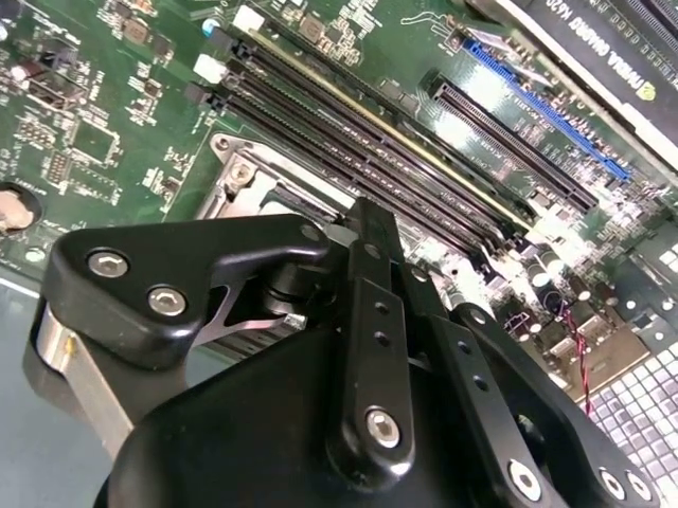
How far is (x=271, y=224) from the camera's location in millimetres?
108

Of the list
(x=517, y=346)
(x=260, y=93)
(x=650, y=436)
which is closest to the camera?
(x=517, y=346)

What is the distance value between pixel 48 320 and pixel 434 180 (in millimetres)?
149

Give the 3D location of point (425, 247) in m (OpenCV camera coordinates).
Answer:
(0.042, -0.002, 0.203)

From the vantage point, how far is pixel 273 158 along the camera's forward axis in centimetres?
17.6

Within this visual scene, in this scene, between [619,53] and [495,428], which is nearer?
[495,428]

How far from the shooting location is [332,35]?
153 millimetres

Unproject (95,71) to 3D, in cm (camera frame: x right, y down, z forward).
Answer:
(-9.2, -6.9, 15.9)

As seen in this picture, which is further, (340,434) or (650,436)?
(650,436)

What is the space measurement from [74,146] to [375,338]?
0.162 meters

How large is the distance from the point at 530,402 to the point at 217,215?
143 millimetres

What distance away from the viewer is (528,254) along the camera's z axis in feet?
0.604

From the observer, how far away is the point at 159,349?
6.8 cm

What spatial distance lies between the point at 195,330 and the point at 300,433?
0.080 ft

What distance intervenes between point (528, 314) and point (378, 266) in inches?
5.58

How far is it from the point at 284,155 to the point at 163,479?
14.4 centimetres

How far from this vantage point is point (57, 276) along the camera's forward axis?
0.225 ft

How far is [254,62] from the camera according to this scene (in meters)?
0.153

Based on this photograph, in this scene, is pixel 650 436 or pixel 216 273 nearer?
pixel 216 273

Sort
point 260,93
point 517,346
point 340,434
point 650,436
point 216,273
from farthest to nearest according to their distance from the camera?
point 650,436 > point 260,93 > point 517,346 > point 216,273 > point 340,434

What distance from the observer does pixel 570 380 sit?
0.219 meters

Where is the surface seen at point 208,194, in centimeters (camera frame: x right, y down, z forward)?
(-5.7, -2.5, 18.5)

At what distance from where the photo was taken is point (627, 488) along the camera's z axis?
0.249 ft
